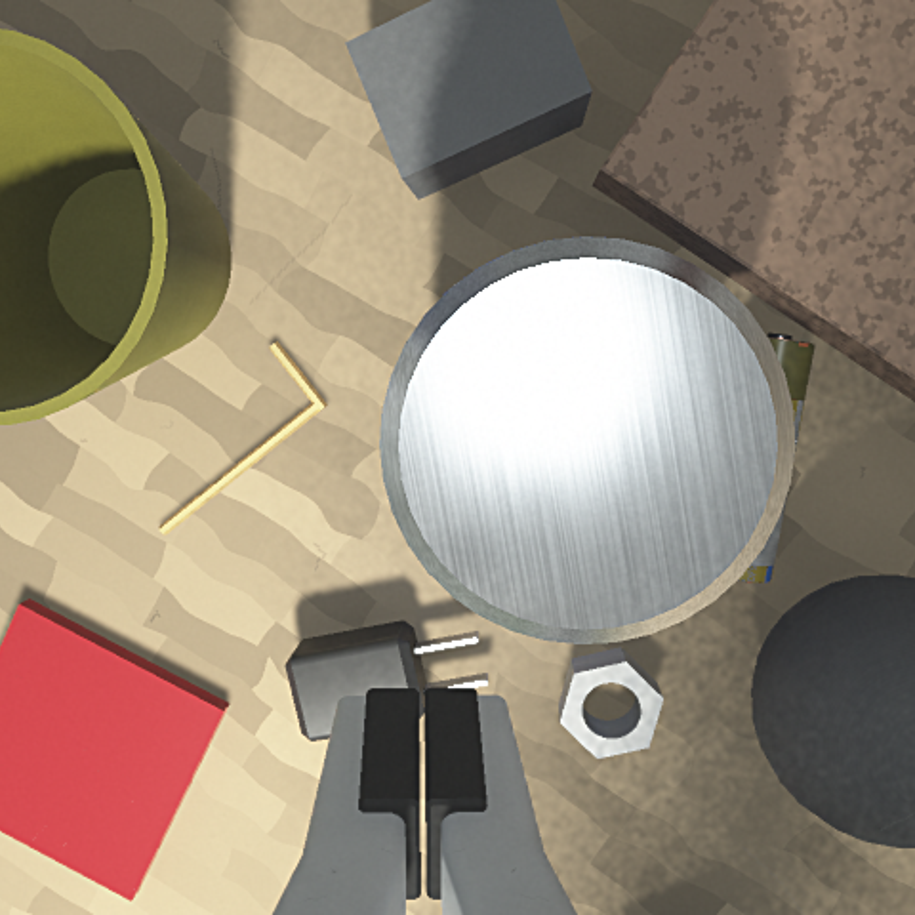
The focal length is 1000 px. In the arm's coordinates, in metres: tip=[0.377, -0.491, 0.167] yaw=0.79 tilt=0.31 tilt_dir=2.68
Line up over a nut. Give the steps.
Nut: pixel (620, 729)
Where the gripper would land: (476, 510)
Offset right in the image ≈ 0.041 m
Offset up in the image ≈ -0.062 m
Image right, in the arm's axes = (cos(yaw), sin(yaw)) = (cos(0.79), sin(0.79)) = (0.704, 0.710)
Image up, in the arm's axes = (-sin(yaw), cos(yaw)) = (-0.710, 0.704)
Move = offset right · image right + offset up · image up = 0.041 · (0.704, 0.710) + (-0.062) · (-0.710, 0.704) = (0.073, -0.015) m
New position = tip + move = (0.377, -0.491) + (0.073, -0.015) = (0.450, -0.506) m
Distance to move = √(0.073² + (-0.015)²) = 0.075 m
Lined up before moving (within 0.02 m)? 0.075 ≥ 0.02, so no
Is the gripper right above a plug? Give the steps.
Plug: pixel (363, 668)
Where the gripper would land: (476, 510)
Offset right in the image ≈ -0.031 m
Offset up in the image ≈ -0.042 m
Image right, in the arm's axes = (cos(yaw), sin(yaw)) = (cos(0.79), sin(0.79)) = (0.704, 0.710)
Image up, in the arm's axes = (-sin(yaw), cos(yaw)) = (-0.710, 0.704)
Move = offset right · image right + offset up · image up = -0.031 · (0.704, 0.710) + (-0.042) · (-0.710, 0.704) = (0.008, -0.052) m
New position = tip + move = (0.377, -0.491) + (0.008, -0.052) = (0.385, -0.543) m
Distance to move = √(0.008² + (-0.052)²) = 0.053 m
Lined up (within 0.02 m)? 0.053 ≥ 0.02, so no
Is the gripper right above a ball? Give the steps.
Ball: pixel (898, 711)
Where the gripper would land: (476, 510)
Offset right in the image ≈ 0.096 m
Offset up in the image ≈ -0.033 m
Image right, in the arm's axes = (cos(yaw), sin(yaw)) = (cos(0.79), sin(0.79)) = (0.704, 0.710)
Image up, in the arm's axes = (-sin(yaw), cos(yaw)) = (-0.710, 0.704)
Move = offset right · image right + offset up · image up = 0.096 · (0.704, 0.710) + (-0.033) · (-0.710, 0.704) = (0.091, 0.045) m
New position = tip + move = (0.377, -0.491) + (0.091, 0.045) = (0.468, -0.446) m
Distance to move = √(0.091² + 0.045²) = 0.102 m
Lined up (within 0.02 m)? 0.102 ≥ 0.02, so no
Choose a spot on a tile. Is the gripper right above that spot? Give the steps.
Tile: pixel (81, 748)
Where the gripper would land: (476, 510)
Offset right in the image ≈ -0.121 m
Offset up in the image ≈ -0.074 m
Image right, in the arm's axes = (cos(yaw), sin(yaw)) = (cos(0.79), sin(0.79)) = (0.704, 0.710)
Image up, in the arm's axes = (-sin(yaw), cos(yaw)) = (-0.710, 0.704)
Move = offset right · image right + offset up · image up = -0.121 · (0.704, 0.710) + (-0.074) · (-0.710, 0.704) = (-0.033, -0.138) m
New position = tip + move = (0.377, -0.491) + (-0.033, -0.138) = (0.344, -0.629) m
Distance to move = √((-0.033)² + (-0.138)²) = 0.142 m
Lined up (within 0.02 m)? 0.142 ≥ 0.02, so no
